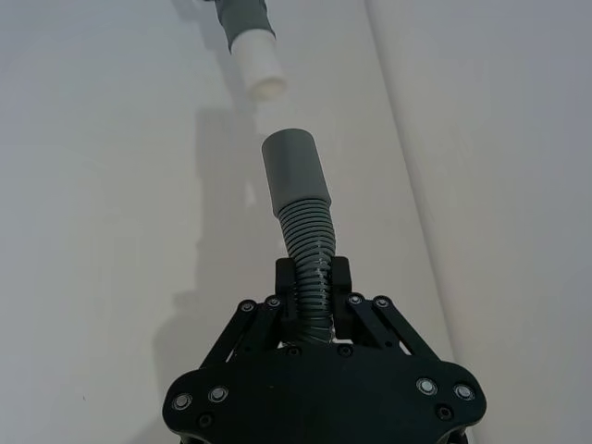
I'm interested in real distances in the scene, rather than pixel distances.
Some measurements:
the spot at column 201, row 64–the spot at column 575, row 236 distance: 36.0 cm
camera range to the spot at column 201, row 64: 30.7 cm
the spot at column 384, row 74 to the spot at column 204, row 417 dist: 42.4 cm
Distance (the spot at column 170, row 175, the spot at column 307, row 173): 14.2 cm
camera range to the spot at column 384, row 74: 43.0 cm
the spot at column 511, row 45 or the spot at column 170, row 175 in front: the spot at column 170, row 175
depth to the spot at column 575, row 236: 31.9 cm
